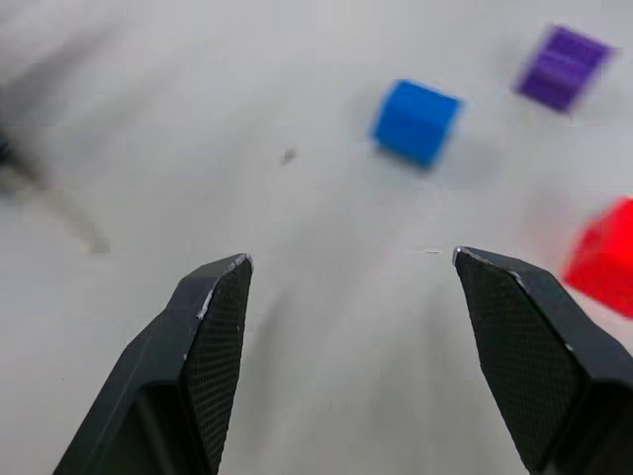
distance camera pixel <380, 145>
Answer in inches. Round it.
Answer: 7 inches
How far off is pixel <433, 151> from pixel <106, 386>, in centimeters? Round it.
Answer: 15 centimeters
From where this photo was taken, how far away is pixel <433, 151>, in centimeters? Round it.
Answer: 17 centimeters
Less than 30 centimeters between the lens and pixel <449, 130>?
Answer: yes
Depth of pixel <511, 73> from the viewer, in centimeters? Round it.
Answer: 22 centimeters
